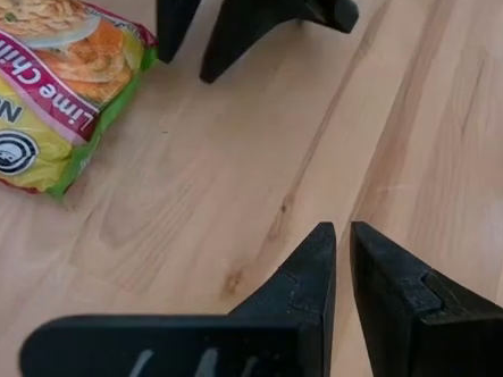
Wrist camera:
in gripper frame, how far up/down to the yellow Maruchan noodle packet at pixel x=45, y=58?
1.9in up.

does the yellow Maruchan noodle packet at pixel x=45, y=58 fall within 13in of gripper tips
Yes.

